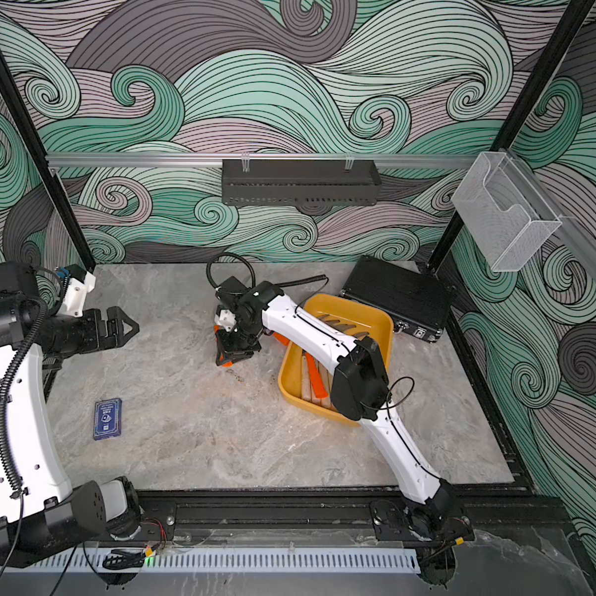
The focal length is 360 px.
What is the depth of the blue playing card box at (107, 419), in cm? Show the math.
Opposite edges: (107, 400), (107, 438)
True size ≈ 9.0 cm
Size in the image = 438 − 400 = 38 px
Depth = focal length × true size / size in the image = 360 × 9.0 / 38 = 85.3 cm
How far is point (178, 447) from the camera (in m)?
0.85
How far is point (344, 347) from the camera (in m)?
0.61
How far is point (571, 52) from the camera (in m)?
0.76
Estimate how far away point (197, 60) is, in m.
0.81
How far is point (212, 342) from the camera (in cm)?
103.6
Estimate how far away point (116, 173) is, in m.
1.02
